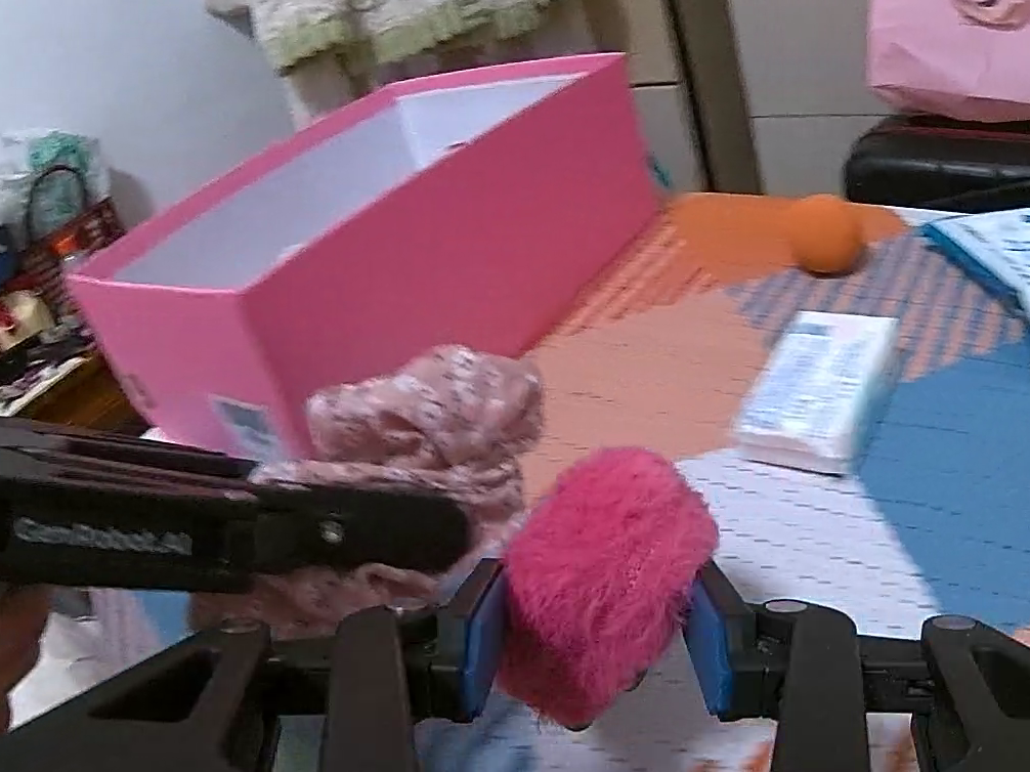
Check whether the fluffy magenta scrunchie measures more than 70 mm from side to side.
no

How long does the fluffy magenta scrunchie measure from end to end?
around 53 mm

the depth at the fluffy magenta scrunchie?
around 132 mm

